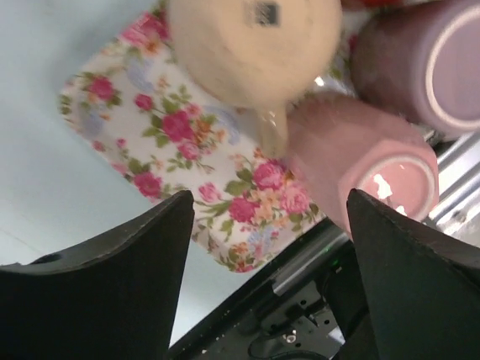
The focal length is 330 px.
distance from fingertips to the cream mug near 256,19:
8.5 centimetres.
the floral tray near 169,137 left-right relation to gripper:
Left.
gripper advance needed to reach the floral tray near 169,137:
9.6 centimetres.
